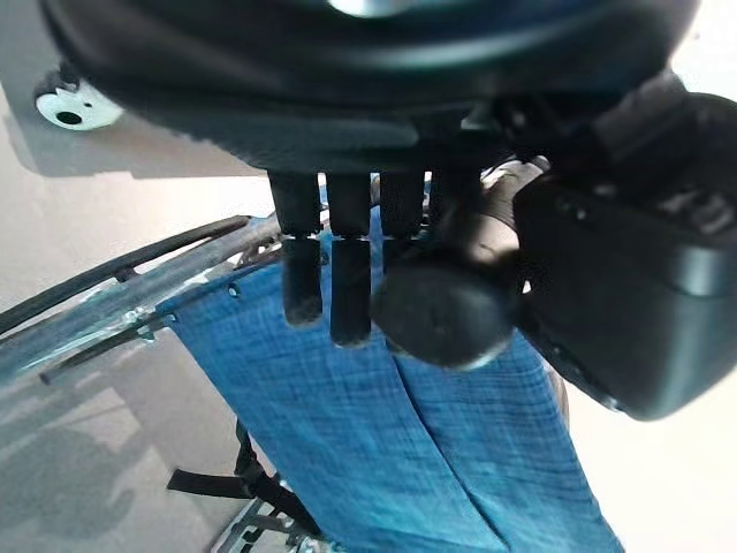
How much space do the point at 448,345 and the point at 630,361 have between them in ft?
0.104

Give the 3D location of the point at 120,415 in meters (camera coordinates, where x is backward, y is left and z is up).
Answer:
(-0.642, 0.487, -0.233)

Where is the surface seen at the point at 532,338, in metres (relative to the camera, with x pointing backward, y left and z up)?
(-0.083, -0.035, -0.012)

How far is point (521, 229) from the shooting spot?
0.070 meters

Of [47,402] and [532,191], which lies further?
[47,402]

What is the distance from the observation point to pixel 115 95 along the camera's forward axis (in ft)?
0.165

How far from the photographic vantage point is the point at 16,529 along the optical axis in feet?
1.597

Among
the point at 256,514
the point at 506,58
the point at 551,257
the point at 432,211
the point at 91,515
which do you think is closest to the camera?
the point at 506,58

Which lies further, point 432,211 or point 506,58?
point 432,211

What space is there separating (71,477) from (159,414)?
0.519ft

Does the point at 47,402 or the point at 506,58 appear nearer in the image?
the point at 506,58

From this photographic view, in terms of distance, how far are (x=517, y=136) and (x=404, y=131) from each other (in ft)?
0.064

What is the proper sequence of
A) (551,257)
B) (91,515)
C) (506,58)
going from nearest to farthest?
(506,58)
(551,257)
(91,515)

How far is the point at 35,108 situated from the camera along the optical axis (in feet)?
2.109

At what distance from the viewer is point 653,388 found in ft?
0.199

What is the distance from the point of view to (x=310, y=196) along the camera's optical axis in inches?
4.76

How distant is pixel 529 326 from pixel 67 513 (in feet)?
2.571

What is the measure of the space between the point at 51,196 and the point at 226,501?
2.249 feet

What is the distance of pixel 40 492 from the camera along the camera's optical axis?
52.3 centimetres

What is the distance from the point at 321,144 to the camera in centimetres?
6.4

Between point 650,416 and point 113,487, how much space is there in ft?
2.663

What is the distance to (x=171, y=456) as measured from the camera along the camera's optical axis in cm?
68.7

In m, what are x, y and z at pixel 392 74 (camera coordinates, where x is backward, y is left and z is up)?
(-0.046, -0.001, 0.028)
